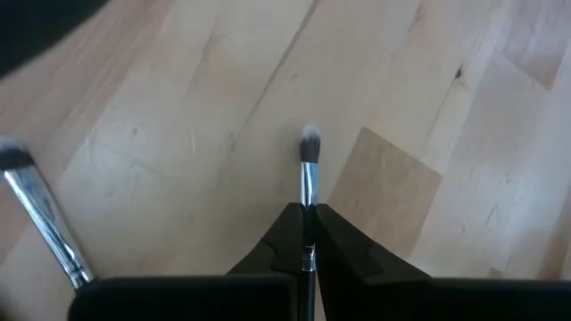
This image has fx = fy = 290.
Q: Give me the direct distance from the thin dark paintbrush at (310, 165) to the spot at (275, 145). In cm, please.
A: 1.4 cm
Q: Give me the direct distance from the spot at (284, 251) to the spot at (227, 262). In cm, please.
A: 2.9 cm
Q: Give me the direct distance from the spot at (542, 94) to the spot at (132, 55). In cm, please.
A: 15.5 cm
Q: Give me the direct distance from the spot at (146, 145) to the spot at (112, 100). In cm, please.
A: 1.6 cm
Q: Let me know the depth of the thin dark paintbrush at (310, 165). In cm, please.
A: 9.6 cm
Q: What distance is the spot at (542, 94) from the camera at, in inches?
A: 4.6 in
